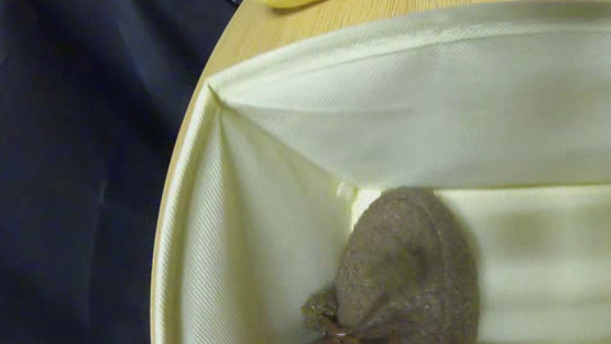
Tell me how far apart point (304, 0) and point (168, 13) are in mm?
565

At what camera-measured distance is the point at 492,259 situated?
0.19m

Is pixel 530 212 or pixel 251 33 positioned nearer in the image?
pixel 530 212

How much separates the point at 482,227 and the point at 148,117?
888mm

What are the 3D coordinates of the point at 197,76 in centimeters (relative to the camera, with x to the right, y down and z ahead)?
(-30.4, -29.7, 92.0)

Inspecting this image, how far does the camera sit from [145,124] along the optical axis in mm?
874

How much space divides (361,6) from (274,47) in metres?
0.12

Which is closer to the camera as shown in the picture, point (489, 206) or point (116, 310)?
point (489, 206)

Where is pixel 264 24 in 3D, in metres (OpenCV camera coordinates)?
(-0.072, -0.238, 0.474)

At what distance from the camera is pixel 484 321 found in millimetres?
180

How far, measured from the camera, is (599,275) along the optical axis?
151 mm

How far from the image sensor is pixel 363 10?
1.263 feet

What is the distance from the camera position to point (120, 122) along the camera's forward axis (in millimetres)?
774

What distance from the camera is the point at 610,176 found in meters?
0.16

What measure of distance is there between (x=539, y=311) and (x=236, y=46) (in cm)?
50.4

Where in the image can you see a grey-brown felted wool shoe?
(397, 300)

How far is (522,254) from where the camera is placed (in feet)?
0.60
